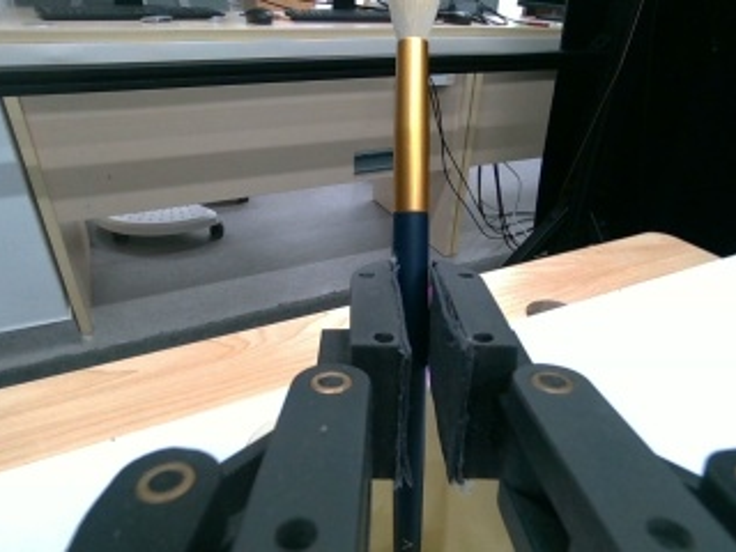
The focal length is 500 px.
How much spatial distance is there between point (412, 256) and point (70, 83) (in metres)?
0.89

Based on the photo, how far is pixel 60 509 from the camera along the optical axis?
0.24 metres

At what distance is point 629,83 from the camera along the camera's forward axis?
1.22 metres

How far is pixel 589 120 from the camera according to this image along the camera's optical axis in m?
1.28

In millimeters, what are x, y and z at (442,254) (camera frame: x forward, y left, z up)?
(1754, -261, 77)

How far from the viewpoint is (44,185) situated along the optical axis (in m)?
1.12

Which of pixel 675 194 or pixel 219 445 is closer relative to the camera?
pixel 219 445

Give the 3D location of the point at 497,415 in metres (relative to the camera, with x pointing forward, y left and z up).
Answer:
(0.079, -0.020, -0.022)

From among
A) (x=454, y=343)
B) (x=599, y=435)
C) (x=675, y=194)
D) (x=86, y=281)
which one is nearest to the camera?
(x=599, y=435)

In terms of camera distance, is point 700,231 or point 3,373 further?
point 700,231

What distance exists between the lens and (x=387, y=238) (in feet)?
6.02

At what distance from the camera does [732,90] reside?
1.14 meters

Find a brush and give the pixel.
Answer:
[410,173]

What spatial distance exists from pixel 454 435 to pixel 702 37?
1462 millimetres

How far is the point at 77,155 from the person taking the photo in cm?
112.2

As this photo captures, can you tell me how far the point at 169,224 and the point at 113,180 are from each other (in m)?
0.49

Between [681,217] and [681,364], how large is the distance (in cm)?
113.7

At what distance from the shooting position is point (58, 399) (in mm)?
328
